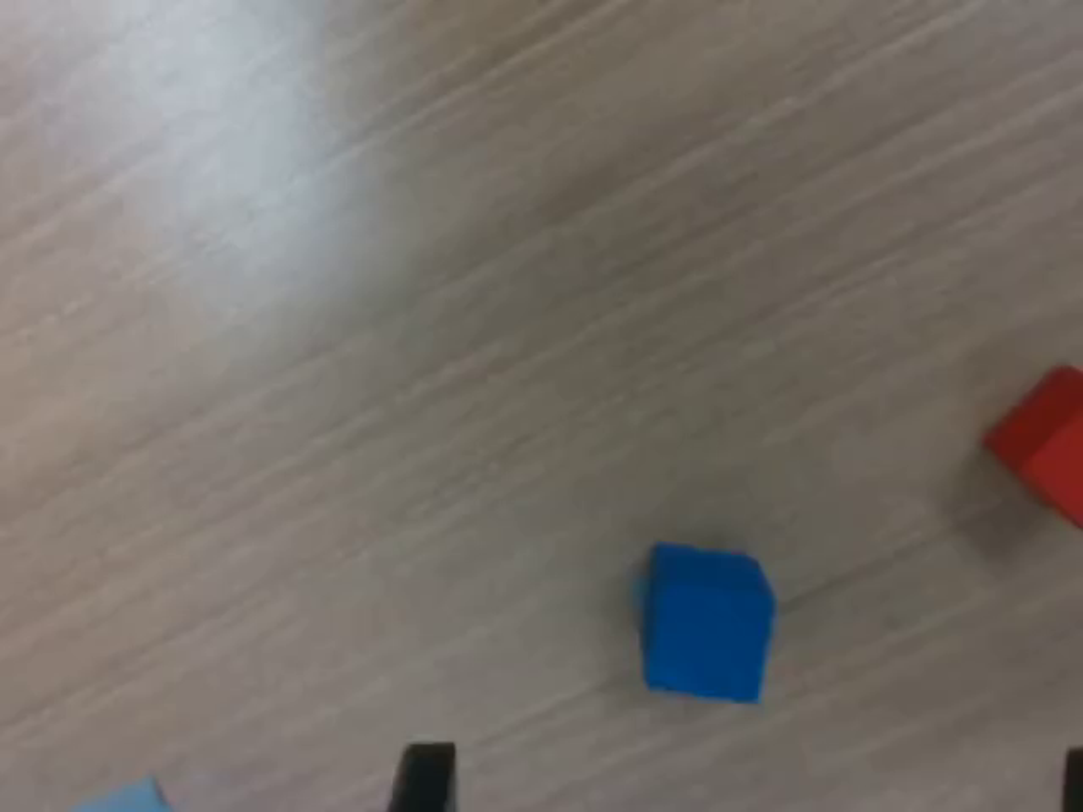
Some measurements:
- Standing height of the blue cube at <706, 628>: 1.2 inches
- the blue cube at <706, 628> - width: 1.1 inches
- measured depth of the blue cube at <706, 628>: 8.8 inches
